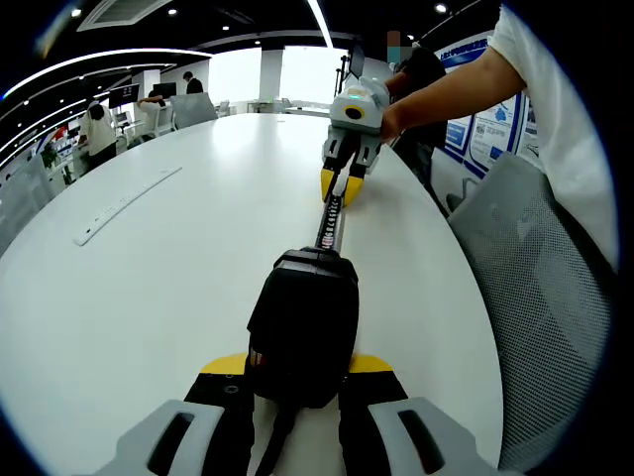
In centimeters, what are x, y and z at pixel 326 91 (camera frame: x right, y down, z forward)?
(52.0, -389.8, 400.9)

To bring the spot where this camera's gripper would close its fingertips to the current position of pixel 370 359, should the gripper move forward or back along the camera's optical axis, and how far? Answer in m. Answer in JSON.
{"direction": "back", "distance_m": 0.021}

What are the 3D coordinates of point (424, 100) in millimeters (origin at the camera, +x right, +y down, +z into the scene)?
(219, -276, 262)

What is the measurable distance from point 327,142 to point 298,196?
0.099 meters

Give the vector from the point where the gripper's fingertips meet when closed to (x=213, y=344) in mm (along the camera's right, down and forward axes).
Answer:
(-74, 13, 24)

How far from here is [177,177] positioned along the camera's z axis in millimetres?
365

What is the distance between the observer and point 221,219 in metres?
0.260

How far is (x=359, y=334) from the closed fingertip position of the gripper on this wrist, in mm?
61

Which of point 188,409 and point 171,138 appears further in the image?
point 171,138

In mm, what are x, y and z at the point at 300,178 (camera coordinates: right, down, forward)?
(-8, -136, 378)

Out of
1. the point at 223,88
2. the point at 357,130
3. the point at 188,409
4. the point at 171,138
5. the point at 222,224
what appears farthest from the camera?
the point at 223,88

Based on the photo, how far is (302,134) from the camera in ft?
2.453

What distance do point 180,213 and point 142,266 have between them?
0.107 metres

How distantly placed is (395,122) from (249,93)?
571.4 cm

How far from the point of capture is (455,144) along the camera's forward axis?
5.417ft

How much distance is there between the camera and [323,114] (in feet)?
7.755

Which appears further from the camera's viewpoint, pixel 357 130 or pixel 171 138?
pixel 171 138

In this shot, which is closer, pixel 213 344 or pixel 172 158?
pixel 213 344

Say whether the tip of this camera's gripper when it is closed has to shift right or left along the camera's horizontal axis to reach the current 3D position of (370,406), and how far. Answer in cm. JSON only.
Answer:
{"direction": "right", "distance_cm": 2.1}

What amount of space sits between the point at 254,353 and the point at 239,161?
0.461 metres

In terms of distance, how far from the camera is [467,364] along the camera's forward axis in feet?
0.435

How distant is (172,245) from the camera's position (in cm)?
21.5

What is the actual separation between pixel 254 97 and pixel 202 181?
18.352ft

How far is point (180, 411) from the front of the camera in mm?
48

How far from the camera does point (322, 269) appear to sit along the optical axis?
0.090m

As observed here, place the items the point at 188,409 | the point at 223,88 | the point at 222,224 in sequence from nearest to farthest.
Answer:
the point at 188,409 → the point at 222,224 → the point at 223,88

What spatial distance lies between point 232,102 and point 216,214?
18.916 feet
